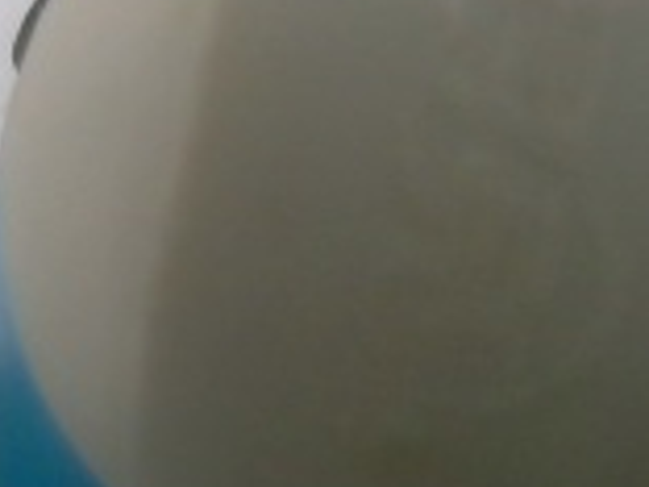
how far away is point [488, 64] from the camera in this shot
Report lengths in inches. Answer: 2.5 inches
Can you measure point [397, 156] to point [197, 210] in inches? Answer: 0.6 inches
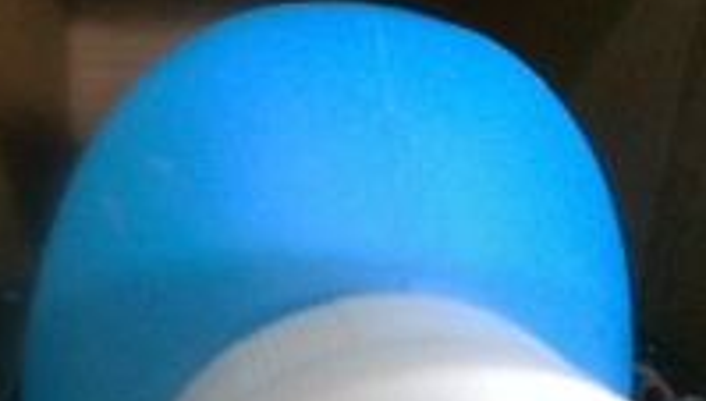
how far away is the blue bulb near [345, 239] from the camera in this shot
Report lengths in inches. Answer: 2.7 inches
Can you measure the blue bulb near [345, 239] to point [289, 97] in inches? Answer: 0.6 inches
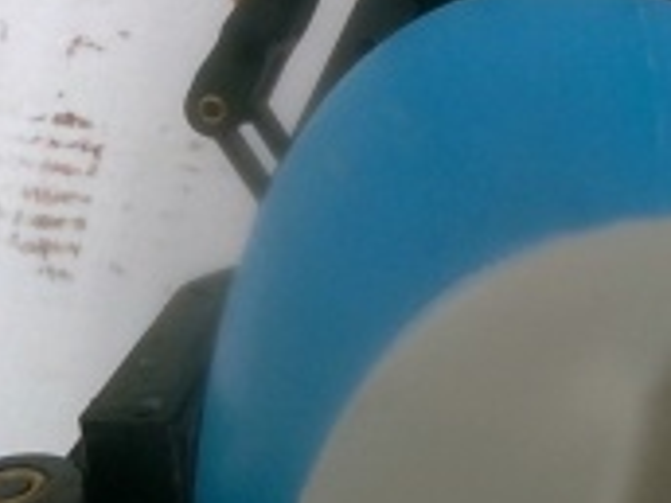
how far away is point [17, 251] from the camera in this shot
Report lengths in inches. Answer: 14.9 inches
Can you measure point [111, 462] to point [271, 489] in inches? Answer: 0.8 inches
